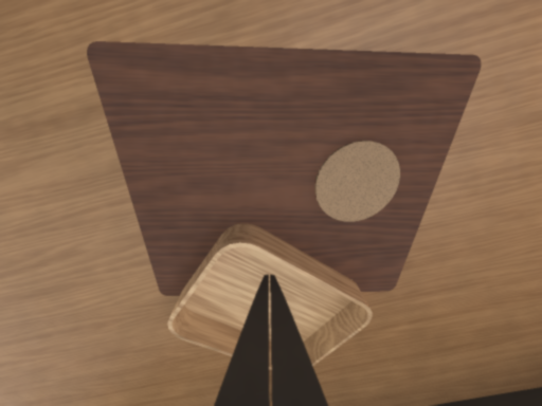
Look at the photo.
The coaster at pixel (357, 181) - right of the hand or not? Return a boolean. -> true
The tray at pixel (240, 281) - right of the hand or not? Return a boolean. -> false
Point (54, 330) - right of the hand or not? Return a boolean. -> false
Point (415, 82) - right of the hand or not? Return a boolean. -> true
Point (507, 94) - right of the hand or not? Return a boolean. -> true
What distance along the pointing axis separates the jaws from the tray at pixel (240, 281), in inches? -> 4.6 in or so.
